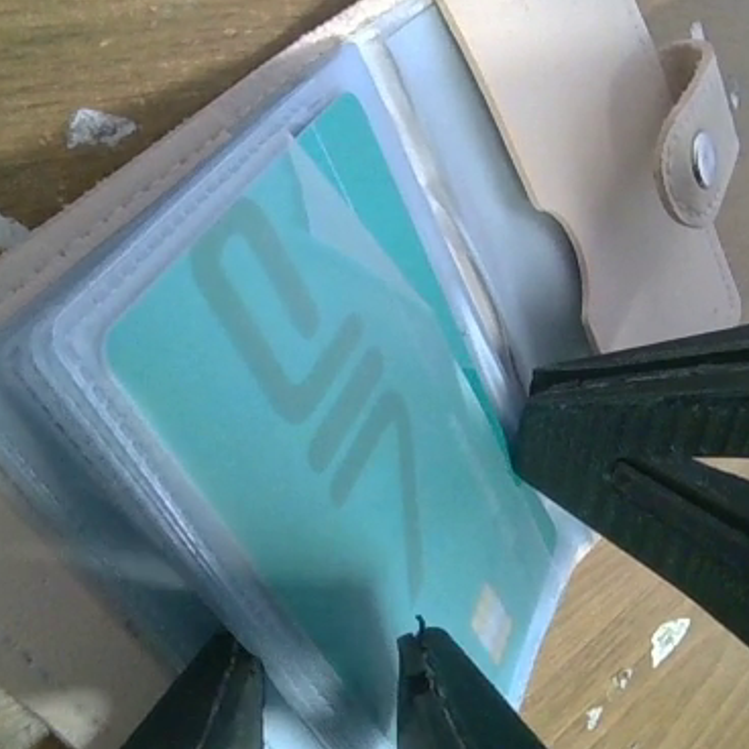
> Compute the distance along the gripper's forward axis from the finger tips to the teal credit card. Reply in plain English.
The remaining forward travel before the fingers are even with the teal credit card is 0.012m.
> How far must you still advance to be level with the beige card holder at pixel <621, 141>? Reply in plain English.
The beige card holder at pixel <621, 141> lies ahead of the gripper tips, along the gripper axis, by 0.080m.
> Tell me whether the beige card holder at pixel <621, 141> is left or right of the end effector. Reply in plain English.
Relative to the gripper, the beige card holder at pixel <621, 141> is on the right.
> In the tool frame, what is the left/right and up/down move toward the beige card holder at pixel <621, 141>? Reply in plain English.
To center the beige card holder at pixel <621, 141> on the tool axis, the gripper moves 0.054m to the right and 0.051m up.
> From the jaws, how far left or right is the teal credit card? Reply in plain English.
The side offset from the fingertips to the teal credit card works out to 0.004m to the left.
